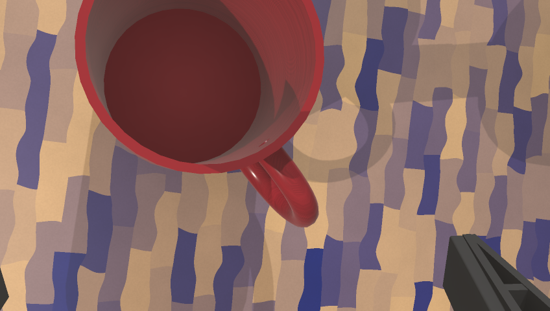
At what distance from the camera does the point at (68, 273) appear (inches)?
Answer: 9.5 inches.
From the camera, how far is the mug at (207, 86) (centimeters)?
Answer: 25.2 centimeters.
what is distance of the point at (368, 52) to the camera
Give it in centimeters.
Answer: 27.7 centimeters.
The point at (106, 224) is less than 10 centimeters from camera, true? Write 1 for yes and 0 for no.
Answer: 0
